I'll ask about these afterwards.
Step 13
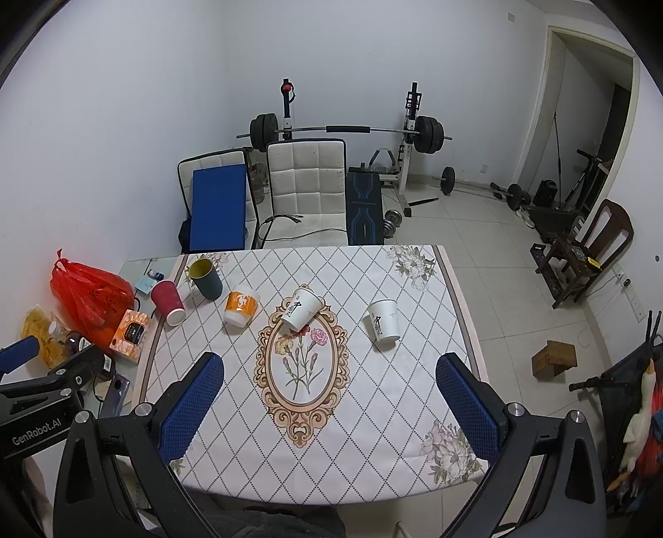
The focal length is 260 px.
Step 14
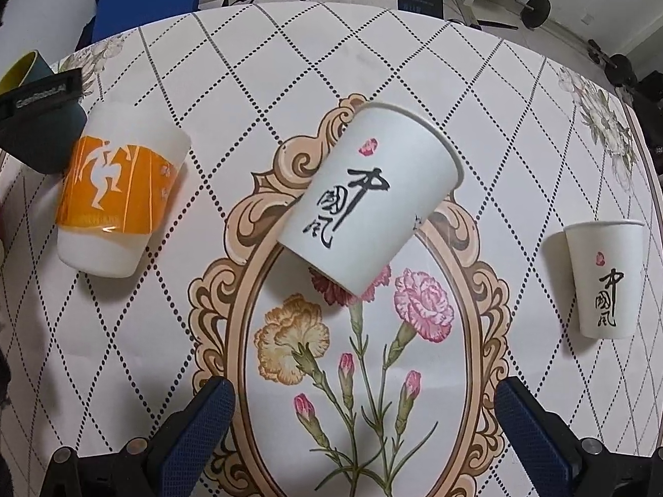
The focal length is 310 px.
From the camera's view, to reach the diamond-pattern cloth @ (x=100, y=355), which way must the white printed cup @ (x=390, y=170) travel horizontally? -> left
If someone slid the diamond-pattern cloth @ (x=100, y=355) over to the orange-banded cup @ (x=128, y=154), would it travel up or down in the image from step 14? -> up
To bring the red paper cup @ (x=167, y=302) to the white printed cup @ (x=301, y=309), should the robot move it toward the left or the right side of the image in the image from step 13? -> right
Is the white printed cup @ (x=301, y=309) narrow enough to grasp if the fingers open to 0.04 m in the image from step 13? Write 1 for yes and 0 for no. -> 0
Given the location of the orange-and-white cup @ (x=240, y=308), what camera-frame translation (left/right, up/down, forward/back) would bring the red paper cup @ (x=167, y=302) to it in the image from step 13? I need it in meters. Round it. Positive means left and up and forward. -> -0.21, -0.01, +0.00
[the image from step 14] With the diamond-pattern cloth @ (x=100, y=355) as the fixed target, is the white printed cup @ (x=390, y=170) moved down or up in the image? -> down
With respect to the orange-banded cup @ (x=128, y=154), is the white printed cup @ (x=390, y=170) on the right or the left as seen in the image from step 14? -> right
